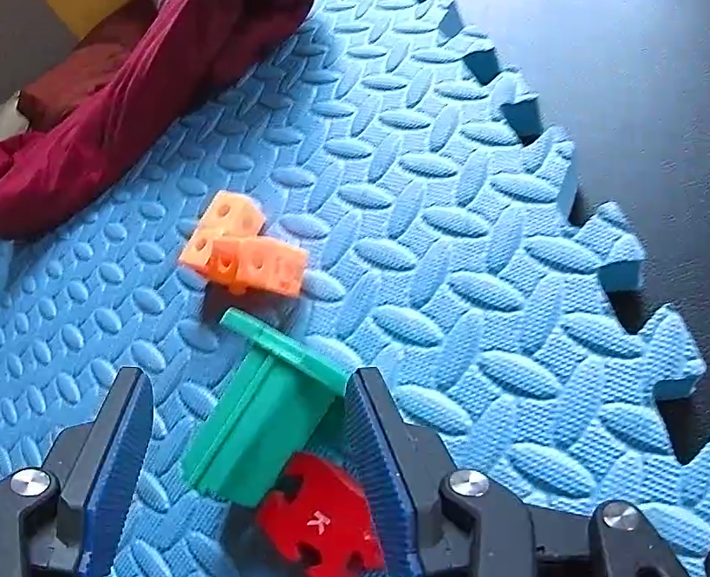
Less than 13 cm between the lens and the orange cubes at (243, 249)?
nope
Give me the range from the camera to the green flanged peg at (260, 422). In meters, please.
about 0.164 m
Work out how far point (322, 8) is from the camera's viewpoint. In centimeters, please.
about 33.8 cm
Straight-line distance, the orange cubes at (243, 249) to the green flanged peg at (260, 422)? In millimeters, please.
about 82 mm
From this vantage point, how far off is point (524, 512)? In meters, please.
about 0.078 m
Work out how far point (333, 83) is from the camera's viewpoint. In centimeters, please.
about 28.8 cm
